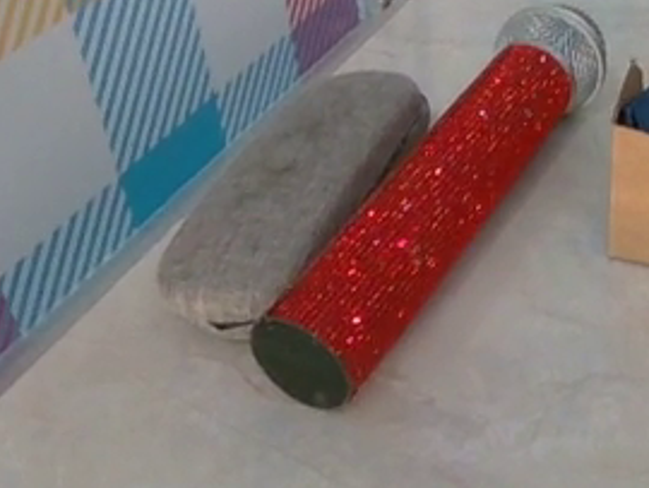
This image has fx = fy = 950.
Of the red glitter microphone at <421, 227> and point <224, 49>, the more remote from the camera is point <224, 49>.
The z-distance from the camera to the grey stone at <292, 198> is 350 mm.
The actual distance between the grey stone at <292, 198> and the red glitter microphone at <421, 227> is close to 52 mm.
